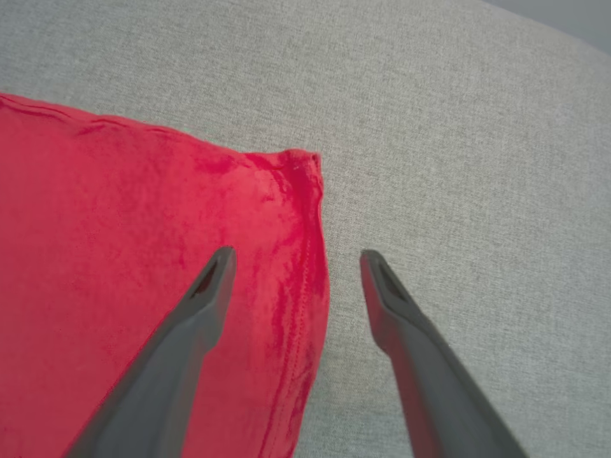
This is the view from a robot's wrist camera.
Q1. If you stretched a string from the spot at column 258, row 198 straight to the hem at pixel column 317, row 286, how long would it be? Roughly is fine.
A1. 54 mm.

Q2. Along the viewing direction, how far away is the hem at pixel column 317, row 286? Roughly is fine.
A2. 158 mm.

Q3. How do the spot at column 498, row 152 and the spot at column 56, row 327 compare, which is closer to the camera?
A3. The spot at column 56, row 327.

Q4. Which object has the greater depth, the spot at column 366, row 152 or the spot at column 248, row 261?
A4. The spot at column 366, row 152.

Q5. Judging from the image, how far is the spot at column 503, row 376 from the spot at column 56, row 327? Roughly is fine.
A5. 225 mm.

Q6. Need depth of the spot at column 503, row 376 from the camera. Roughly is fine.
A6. 174 mm.

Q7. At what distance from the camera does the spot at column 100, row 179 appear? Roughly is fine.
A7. 145 mm.

